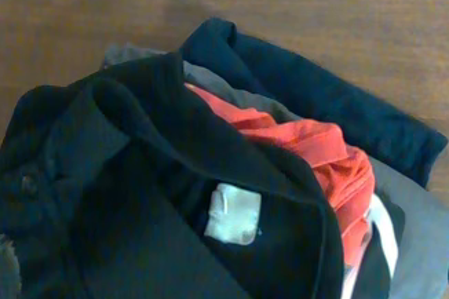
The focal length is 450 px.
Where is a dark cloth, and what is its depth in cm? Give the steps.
Location: (262, 69)
Endpoints: (194, 33), (434, 159)
Size in the image = √((434 − 194)² + (159 − 33)²) = 271 px
Physical size ≈ 22.9 cm
Depth = focal length × physical size ÷ size in the image = 450 × 22.9 ÷ 271 = 38.0 cm
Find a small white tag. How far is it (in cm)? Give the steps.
Location: (234, 203)
Endpoints: (228, 243), (239, 187)
Size in the image = √((239 − 228)² + (243 − 187)²) = 57 px
Physical size ≈ 2.8 cm
Depth = focal length × physical size ÷ size in the image = 450 × 2.8 ÷ 57 = 22.1 cm
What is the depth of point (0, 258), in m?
0.09
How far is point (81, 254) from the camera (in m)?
0.23
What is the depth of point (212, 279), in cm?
21.4
